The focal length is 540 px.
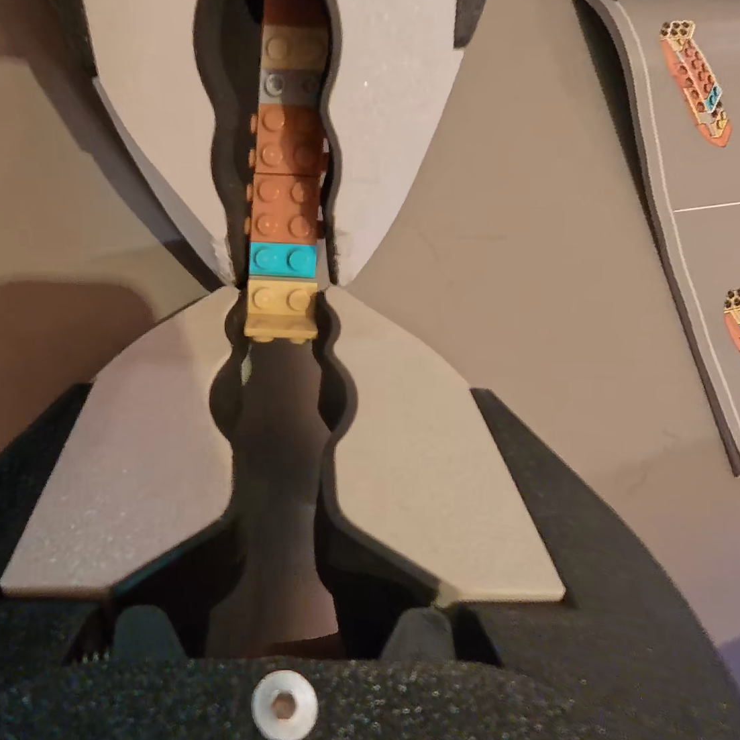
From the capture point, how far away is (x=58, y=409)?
82 mm

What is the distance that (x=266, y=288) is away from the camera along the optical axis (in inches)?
4.76

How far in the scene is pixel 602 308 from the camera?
0.658 ft

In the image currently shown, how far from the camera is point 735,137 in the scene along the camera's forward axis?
22.9 centimetres

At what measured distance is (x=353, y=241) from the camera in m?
0.12

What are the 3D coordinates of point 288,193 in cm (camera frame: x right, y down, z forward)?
(-2.1, -4.3, 12.5)

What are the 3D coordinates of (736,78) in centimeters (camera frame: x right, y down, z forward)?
(13.8, -11.5, 23.0)

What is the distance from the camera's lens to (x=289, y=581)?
147 millimetres

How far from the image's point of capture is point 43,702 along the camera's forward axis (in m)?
0.05

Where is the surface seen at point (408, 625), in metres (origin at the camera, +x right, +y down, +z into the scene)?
(0.003, 0.028, 0.063)

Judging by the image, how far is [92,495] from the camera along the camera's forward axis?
0.07m

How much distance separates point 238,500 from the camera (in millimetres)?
74
